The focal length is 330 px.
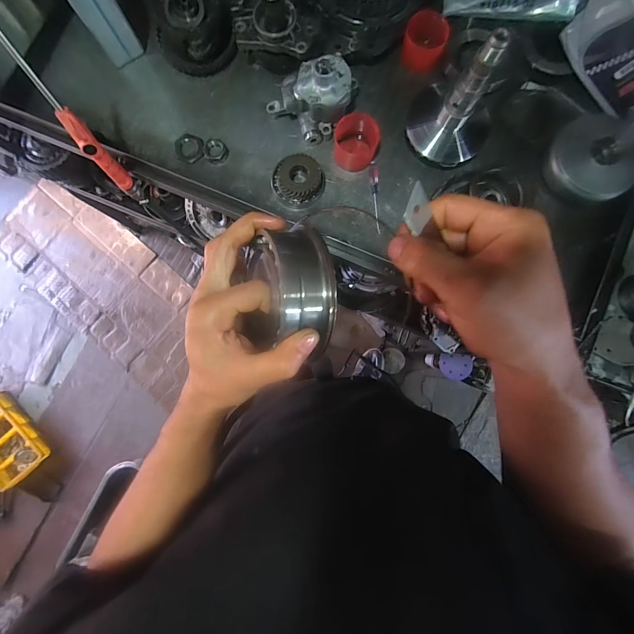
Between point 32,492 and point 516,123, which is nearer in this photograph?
point 516,123

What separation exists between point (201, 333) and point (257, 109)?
0.466 metres

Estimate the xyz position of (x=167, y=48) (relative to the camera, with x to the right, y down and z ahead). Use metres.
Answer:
(-0.240, -0.433, 0.531)

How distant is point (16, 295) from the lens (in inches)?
53.28

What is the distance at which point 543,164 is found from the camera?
1.726 ft

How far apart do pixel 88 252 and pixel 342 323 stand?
1.101 meters

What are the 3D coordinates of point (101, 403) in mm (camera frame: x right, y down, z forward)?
(-880, 352, 1343)

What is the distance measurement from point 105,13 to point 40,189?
4.275 ft

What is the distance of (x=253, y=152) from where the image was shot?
1.766 ft

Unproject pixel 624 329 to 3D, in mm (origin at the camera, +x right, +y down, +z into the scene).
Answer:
(506, 21, 543)

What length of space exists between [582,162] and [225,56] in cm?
58.5

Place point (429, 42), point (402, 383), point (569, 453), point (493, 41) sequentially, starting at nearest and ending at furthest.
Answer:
point (569, 453) < point (493, 41) < point (429, 42) < point (402, 383)

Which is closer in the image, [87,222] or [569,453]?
[569,453]

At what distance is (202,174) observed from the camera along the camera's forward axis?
533mm

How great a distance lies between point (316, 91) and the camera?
47.6cm

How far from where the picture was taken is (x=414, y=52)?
532 millimetres

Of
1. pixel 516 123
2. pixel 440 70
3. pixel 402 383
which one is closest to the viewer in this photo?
pixel 440 70

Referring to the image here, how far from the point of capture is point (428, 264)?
0.175 meters

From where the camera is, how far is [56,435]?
132.9cm

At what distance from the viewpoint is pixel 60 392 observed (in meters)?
1.327

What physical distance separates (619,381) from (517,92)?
561 millimetres

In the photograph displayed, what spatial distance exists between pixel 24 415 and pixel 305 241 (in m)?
1.694

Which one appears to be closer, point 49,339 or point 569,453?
point 569,453
